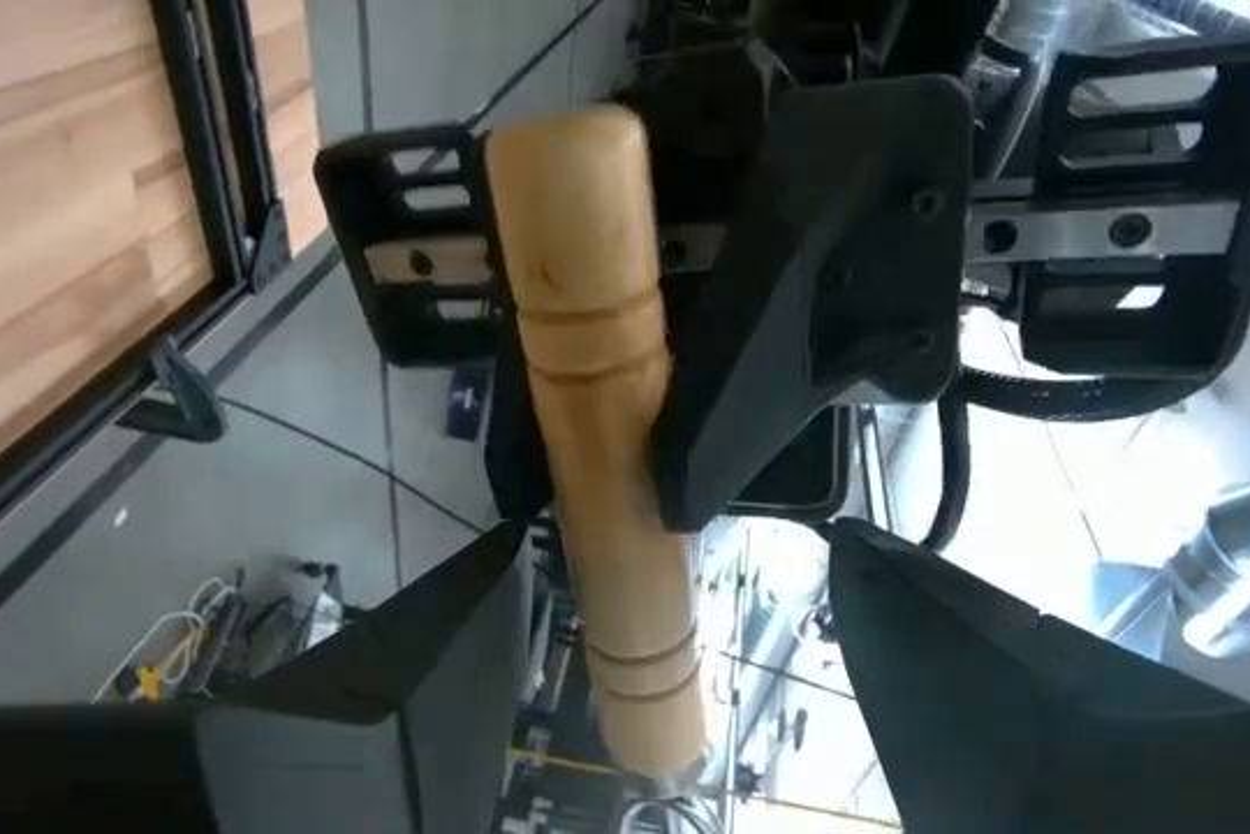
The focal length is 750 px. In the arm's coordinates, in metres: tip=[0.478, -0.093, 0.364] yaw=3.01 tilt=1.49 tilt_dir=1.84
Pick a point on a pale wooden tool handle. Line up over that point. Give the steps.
Pale wooden tool handle: pixel (568, 161)
Where the gripper would land: left of the image
Offset right in the image ≈ 0.039 m
Offset up in the image ≈ 0.036 m
Image right, in the arm's axes = (cos(yaw), sin(yaw)) = (cos(3.01), sin(3.01)) = (-0.991, 0.131)
Image up, in the arm's axes = (-sin(yaw), cos(yaw)) = (-0.131, -0.991)
Move = offset right * image right + offset up * image up = 0.039 * (-0.991, 0.131) + 0.036 * (-0.131, -0.991) = (-0.043, -0.031) m
New position = tip + move = (0.478, -0.093) + (-0.043, -0.031) = (0.435, -0.124) m
Length of the move = sqrt((-0.043)^2 + (-0.031)^2) = 0.053 m
Lined up before moving (within 0.02 m)? 0.053 >= 0.02, so no
